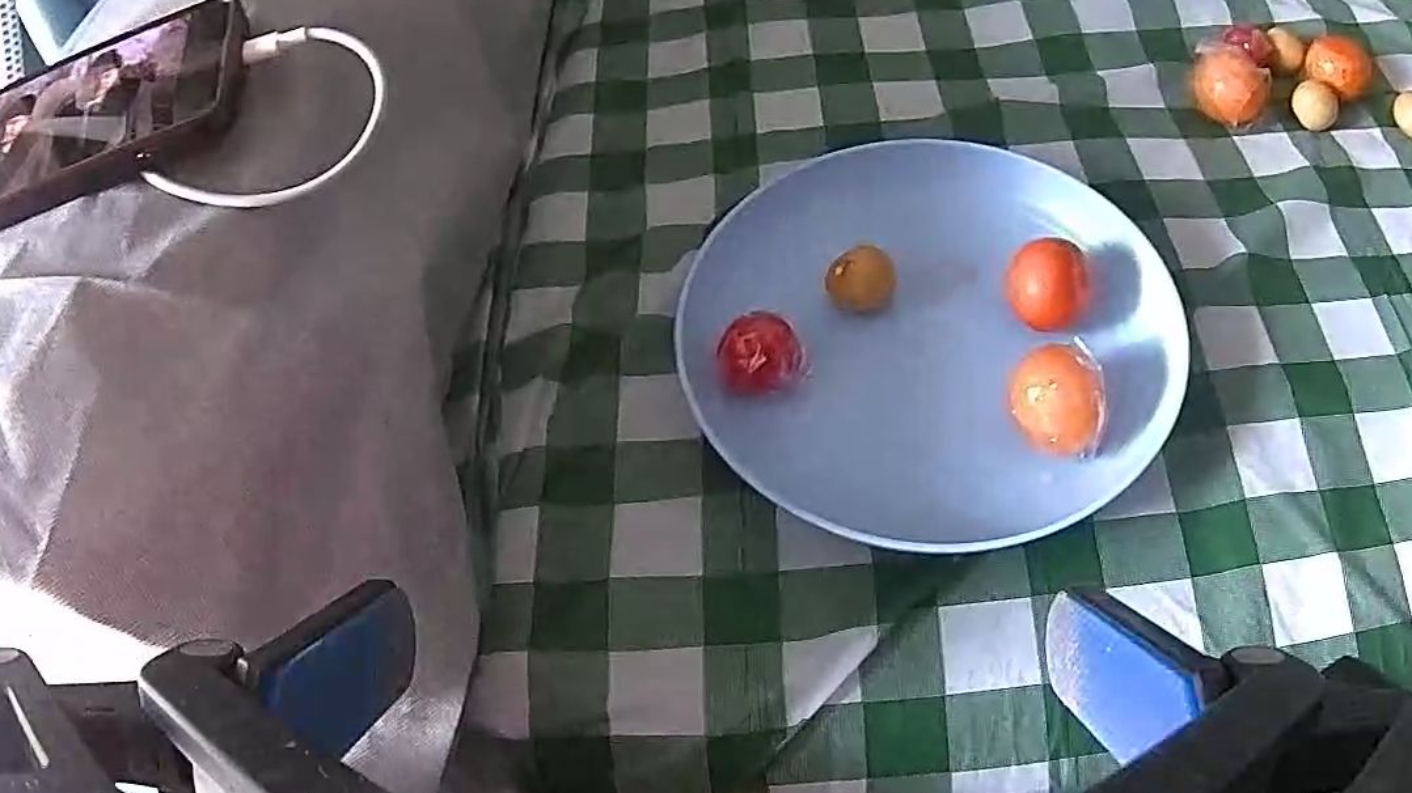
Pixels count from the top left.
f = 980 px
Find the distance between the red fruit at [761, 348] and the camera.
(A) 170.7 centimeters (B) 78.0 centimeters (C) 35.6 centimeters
(C) 35.6 centimeters
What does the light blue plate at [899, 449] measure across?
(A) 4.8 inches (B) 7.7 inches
(B) 7.7 inches
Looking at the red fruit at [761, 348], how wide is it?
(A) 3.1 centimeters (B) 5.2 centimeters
(A) 3.1 centimeters
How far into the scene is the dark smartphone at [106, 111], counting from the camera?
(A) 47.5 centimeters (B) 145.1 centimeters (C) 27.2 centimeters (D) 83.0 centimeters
(C) 27.2 centimeters
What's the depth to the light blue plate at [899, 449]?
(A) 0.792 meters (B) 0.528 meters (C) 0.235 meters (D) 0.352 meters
(D) 0.352 meters
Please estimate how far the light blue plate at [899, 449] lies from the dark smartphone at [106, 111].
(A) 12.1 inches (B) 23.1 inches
(A) 12.1 inches
